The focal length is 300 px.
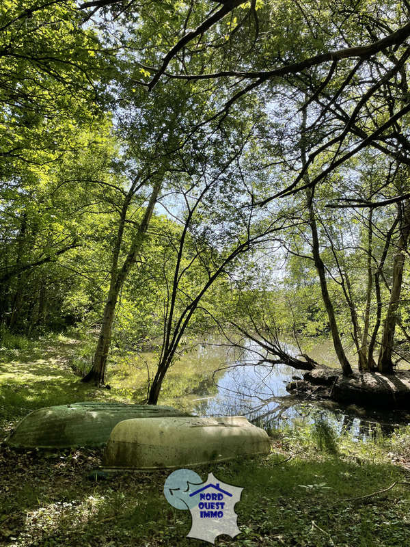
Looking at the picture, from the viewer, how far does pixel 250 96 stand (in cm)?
554

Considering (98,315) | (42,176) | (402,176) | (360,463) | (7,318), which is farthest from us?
(7,318)

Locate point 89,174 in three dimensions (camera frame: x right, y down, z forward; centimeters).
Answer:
(-349, -299, 891)

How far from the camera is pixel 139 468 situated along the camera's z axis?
3861 mm

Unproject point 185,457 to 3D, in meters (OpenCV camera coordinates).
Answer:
(-0.27, 2.58, 4.16)

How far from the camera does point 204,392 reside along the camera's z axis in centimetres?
1093

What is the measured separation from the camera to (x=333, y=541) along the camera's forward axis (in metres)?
2.51

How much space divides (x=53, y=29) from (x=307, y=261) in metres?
10.0

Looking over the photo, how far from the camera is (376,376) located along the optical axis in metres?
9.53

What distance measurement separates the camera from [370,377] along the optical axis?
31.3 feet

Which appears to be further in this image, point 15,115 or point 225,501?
point 15,115

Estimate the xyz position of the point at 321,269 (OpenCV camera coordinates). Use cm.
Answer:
(391, -15, 993)

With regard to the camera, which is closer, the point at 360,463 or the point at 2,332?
the point at 360,463

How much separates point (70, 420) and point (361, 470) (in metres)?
4.45

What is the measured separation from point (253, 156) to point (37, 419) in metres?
6.16

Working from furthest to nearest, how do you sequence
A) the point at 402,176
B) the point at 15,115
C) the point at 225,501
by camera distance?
the point at 15,115 → the point at 402,176 → the point at 225,501

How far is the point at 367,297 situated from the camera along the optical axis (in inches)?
397

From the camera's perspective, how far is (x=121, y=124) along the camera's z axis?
529 centimetres

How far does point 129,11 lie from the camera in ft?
13.7

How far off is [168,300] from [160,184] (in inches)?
127

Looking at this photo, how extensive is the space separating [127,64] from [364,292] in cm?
1010

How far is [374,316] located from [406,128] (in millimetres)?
5969
